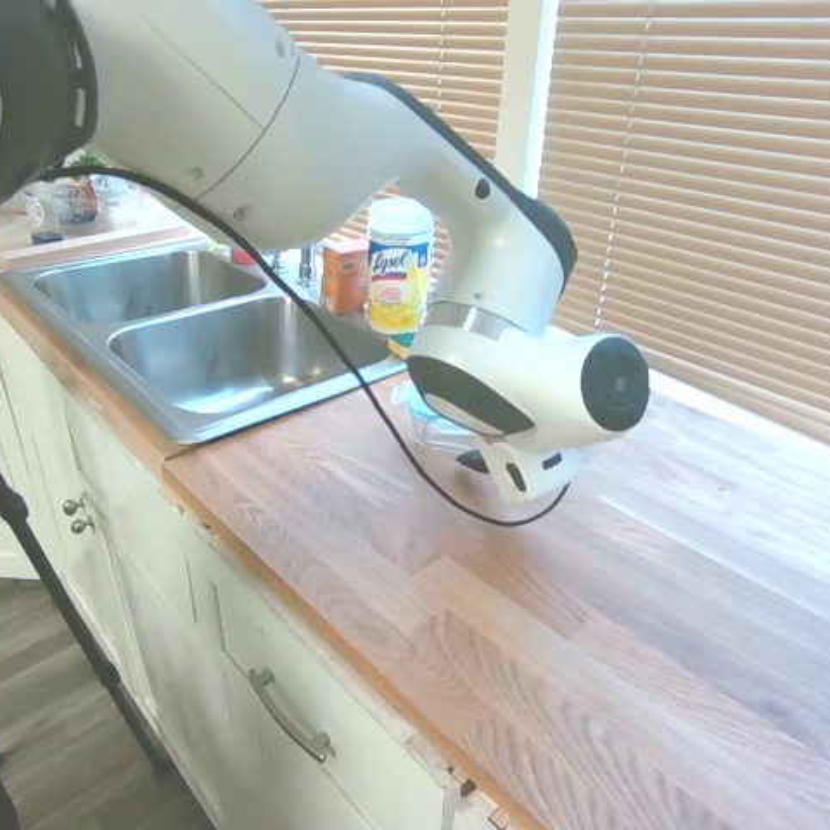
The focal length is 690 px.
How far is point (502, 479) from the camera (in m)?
0.695
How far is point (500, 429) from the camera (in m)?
0.518
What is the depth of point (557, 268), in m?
0.526
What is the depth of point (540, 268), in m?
0.514
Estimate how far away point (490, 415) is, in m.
0.508
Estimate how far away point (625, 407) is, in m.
0.483
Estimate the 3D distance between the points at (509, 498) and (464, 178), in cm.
34.6
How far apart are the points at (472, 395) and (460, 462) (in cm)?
31.5
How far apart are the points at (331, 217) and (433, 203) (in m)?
0.150
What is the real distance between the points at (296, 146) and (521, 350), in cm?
22.7
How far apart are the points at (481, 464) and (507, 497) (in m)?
0.060
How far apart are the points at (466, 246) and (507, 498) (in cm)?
28.5
